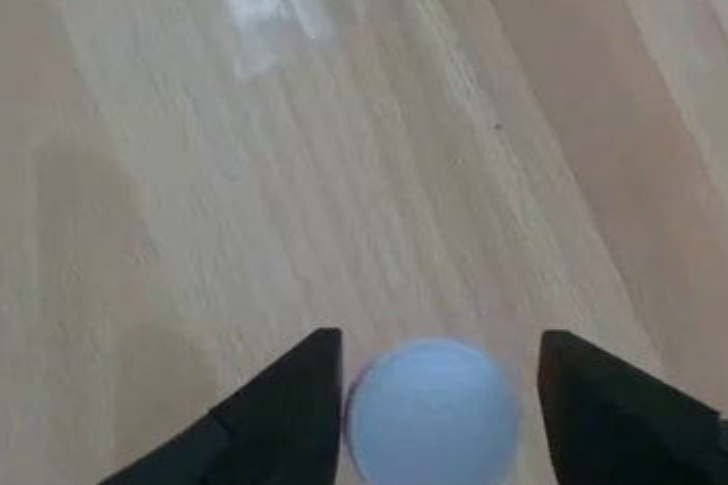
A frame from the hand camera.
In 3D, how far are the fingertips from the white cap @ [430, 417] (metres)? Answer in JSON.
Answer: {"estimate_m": 0.012}
